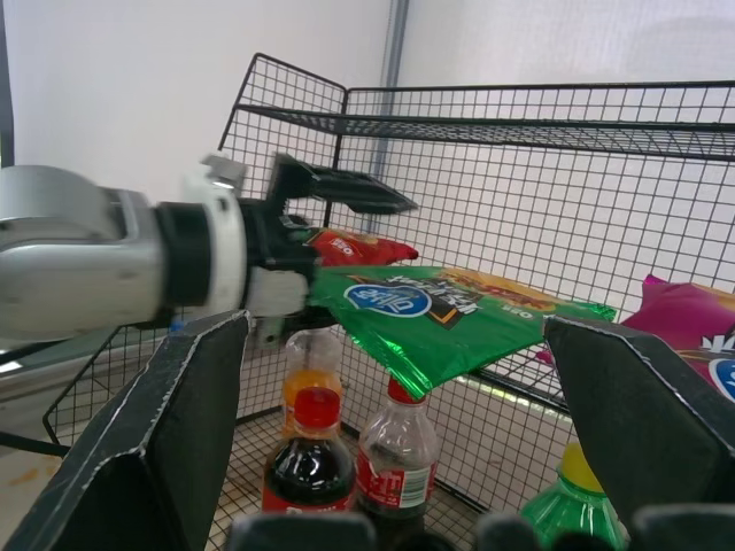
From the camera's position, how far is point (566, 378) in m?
0.09

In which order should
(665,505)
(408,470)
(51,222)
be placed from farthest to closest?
(408,470) → (51,222) → (665,505)

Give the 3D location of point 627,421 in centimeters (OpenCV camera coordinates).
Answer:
(4.4, 2.4, 7.5)

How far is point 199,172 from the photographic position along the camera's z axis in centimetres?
22.3

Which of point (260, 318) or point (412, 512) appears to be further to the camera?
point (412, 512)

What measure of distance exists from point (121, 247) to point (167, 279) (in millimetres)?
22

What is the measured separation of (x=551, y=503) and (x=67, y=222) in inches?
10.89

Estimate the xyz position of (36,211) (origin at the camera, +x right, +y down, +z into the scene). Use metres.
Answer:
(-0.119, -0.023, 0.162)

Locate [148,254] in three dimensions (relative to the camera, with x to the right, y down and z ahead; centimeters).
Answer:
(-8.9, -0.9, 18.6)

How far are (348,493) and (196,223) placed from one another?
0.705 feet

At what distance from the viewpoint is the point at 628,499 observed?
0.243 ft

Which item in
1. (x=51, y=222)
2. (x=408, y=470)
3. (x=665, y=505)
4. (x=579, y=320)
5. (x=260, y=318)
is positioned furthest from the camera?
(x=408, y=470)

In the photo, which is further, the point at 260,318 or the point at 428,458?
the point at 428,458

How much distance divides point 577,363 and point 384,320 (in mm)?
117

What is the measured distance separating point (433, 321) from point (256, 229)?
93mm

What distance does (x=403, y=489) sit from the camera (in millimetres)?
335

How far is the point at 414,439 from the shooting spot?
329mm

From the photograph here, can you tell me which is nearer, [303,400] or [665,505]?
[665,505]

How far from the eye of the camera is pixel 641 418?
0.07 meters

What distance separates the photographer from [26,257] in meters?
0.16

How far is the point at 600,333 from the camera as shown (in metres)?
0.08

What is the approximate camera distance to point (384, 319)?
20.3cm

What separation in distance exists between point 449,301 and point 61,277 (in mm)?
174
